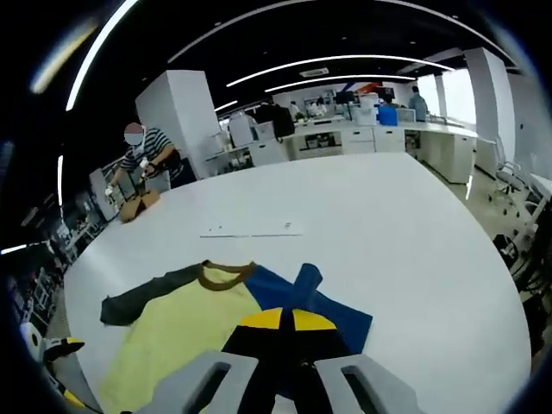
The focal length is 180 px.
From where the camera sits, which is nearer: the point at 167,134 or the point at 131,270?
the point at 131,270

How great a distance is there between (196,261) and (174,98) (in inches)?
114.28

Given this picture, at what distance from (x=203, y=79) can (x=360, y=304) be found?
389.6 cm

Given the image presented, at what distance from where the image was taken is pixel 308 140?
4.340 m

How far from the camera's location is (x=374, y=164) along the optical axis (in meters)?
0.638

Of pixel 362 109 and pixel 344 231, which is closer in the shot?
pixel 344 231

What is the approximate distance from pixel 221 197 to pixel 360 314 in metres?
0.661

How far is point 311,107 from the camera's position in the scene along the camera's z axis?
15.109 ft

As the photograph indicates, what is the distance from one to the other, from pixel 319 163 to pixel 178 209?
0.674 meters

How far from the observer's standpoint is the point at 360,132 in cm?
177.0

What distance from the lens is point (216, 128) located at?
286.7 centimetres

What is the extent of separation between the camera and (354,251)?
308 millimetres

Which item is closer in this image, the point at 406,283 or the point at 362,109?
the point at 406,283

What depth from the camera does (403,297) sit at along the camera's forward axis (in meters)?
0.203

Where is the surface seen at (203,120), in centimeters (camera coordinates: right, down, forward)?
(-136.4, -177.2, 257.1)

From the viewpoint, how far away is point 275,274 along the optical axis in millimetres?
305

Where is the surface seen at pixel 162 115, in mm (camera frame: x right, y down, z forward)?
(-1935, -1735, 2072)

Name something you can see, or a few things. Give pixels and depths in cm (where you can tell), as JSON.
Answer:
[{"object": "striped shirt", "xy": [148, 155]}, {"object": "brown cardboard box", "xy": [138, 205], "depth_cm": 94.8}]
